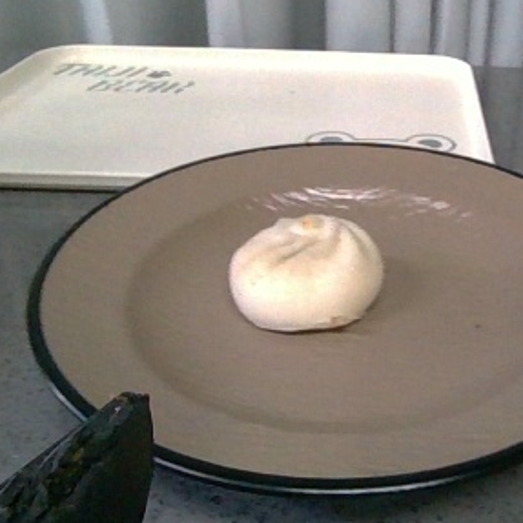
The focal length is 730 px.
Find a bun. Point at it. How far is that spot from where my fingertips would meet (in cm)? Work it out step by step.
Where the fingertips would meet: at (429, 416), depth ≈ 10.0 cm
Bun: at (308, 272), depth ≈ 26.1 cm
Forward = object depth - fingertip depth = 26.1 - 10.0 = 16.1 cm
Right of the fingertips ≈ -3.1 cm
Down from the fingertips ≈ -1.6 cm
Straight-line distance = sqrt(forward^2 + right^2 + down^2) = sqrt(16.1^2 + (-3.1)^2 + (-1.6)^2) = 16.5 cm
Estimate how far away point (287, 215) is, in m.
0.349
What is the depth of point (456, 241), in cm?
33.0
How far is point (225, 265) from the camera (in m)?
0.317
